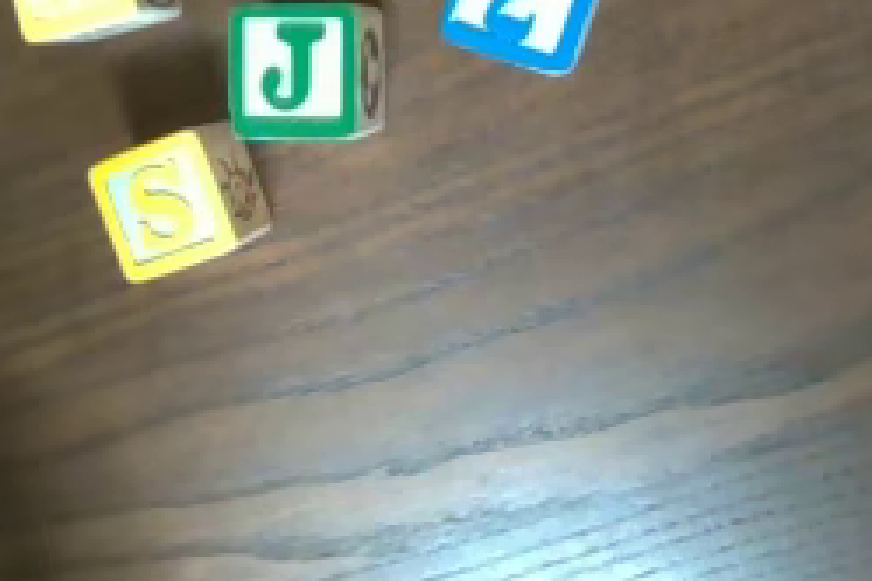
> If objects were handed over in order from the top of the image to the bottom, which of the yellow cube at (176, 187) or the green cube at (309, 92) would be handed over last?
the yellow cube
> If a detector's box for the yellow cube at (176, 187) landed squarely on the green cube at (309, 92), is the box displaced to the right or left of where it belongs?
right
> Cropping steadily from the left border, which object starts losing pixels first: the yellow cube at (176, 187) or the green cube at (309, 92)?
the yellow cube
